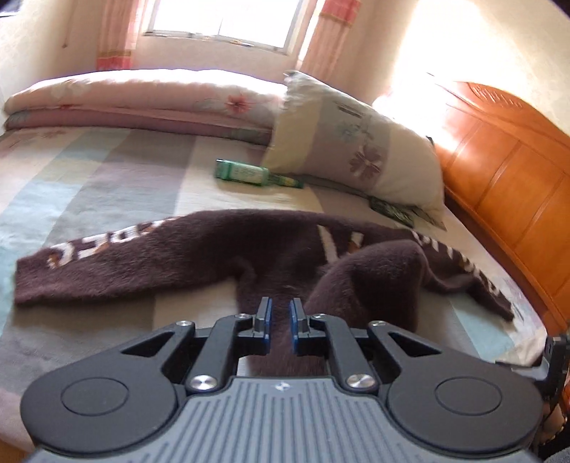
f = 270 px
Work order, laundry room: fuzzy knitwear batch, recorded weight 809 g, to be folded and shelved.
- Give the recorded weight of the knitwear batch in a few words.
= 809 g
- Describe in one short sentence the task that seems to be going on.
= A gripper seems to be handling or folding a sweater on a bed.
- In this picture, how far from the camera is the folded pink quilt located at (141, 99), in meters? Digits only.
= 0.712
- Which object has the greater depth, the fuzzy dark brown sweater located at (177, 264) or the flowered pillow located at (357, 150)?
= flowered pillow
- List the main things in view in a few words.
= Bed, sweater, pillow, folded quilt, curtains, green objects, gripper
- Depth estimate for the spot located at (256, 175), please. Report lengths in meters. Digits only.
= 0.655
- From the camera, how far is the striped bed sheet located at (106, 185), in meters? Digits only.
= 0.486
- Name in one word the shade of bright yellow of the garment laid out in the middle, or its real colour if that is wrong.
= Brown
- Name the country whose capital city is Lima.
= Peru
